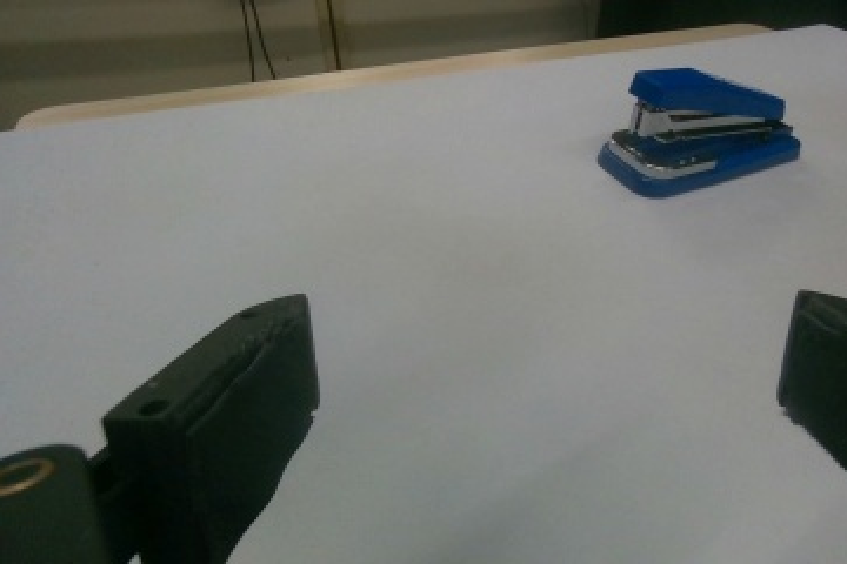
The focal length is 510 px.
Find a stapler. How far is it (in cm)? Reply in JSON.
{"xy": [707, 135], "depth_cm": 30.0}
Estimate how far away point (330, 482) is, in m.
0.16
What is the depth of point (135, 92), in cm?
117.6
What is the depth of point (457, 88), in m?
0.40
